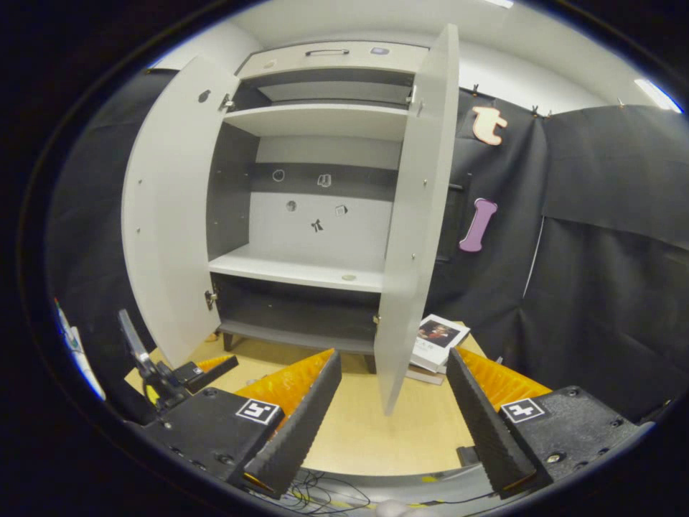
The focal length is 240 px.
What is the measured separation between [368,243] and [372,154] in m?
0.333

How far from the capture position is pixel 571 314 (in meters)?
0.590

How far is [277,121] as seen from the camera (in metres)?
0.501

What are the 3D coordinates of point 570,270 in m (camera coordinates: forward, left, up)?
(0.624, -0.959, -0.052)

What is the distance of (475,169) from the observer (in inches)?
32.66

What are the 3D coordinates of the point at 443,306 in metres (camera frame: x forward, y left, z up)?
(1.055, -0.496, -0.281)

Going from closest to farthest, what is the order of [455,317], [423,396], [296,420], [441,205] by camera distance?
[296,420], [441,205], [423,396], [455,317]

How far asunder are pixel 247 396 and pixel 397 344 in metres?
0.274

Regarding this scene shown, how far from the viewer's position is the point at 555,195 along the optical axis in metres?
0.677

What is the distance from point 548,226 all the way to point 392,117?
0.928 m

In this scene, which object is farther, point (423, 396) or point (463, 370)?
point (423, 396)

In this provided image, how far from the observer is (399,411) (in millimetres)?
503

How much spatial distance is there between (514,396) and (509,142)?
119.3 centimetres

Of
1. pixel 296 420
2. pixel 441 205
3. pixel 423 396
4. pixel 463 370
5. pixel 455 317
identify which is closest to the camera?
pixel 296 420

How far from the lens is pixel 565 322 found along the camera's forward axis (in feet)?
2.034

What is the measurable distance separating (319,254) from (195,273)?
413 millimetres

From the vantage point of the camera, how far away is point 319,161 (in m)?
0.682

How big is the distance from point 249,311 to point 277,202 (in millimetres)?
425

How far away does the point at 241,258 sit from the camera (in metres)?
0.645

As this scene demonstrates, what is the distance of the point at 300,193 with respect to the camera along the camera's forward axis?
0.723m

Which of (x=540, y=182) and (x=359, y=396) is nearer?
(x=359, y=396)

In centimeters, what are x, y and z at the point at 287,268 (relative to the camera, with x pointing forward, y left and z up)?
(59.6, 15.3, -2.8)

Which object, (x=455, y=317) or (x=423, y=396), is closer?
(x=423, y=396)
